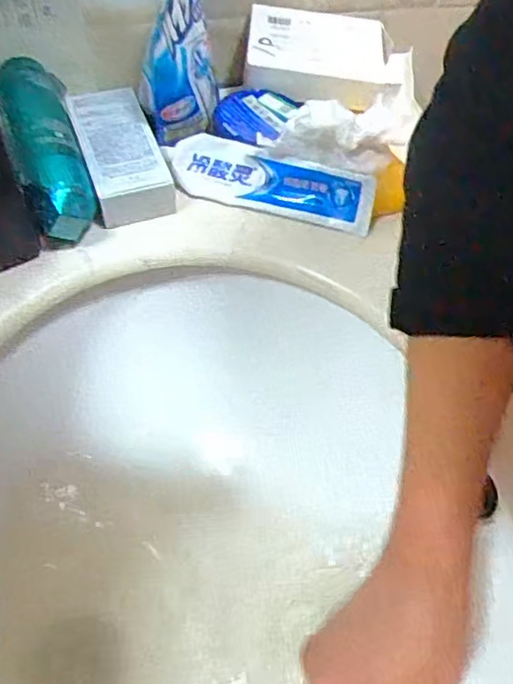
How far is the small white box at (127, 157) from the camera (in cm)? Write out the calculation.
Endpoints: (101, 91), (143, 221)
Real size ~ 9.8 cm
Apparent size = sqrt((143 - 101)**2 + (221 - 91)**2) = 137 px
Focal length ~ 640 px
Distance = focal length * real size / apparent size = 640 * 9.8 / 137 = 45.8 cm
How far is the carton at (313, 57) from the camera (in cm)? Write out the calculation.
Endpoints: (245, 58), (401, 77)
Real size ~ 12.5 cm
Apparent size = sqrt((401 - 245)**2 + (77 - 58)**2) = 157 px
Distance = focal length * real size / apparent size = 640 * 12.5 / 157 = 51.0 cm
